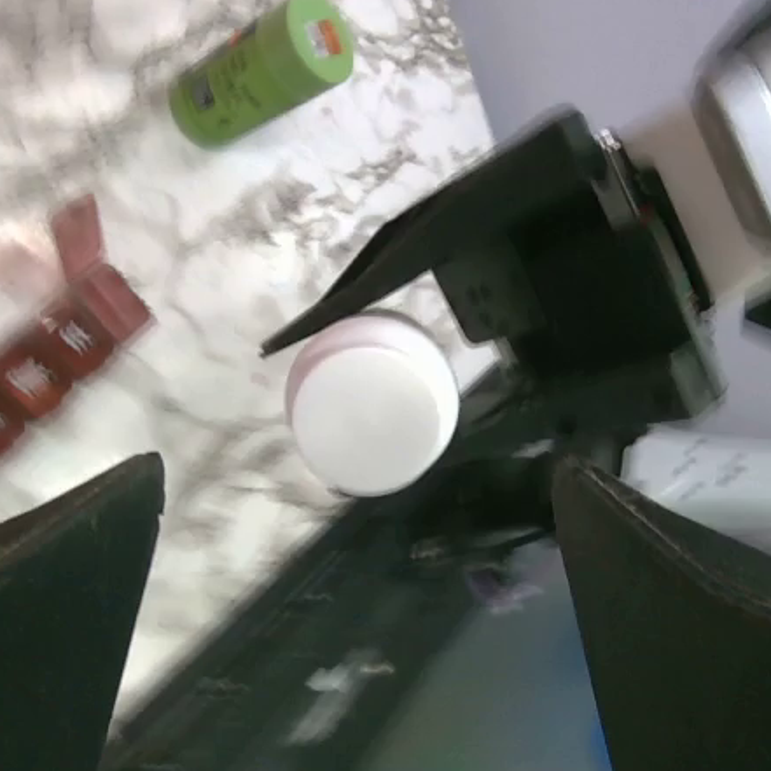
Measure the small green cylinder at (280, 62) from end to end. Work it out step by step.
Physical size ≈ 11.4 cm
Opposite edges: (184, 130), (343, 19)
Size in the image = √((343 − 184)² + (130 − 19)²) = 194 px
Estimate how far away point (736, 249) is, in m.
0.192
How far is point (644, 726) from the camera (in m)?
0.097
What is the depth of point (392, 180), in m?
0.560
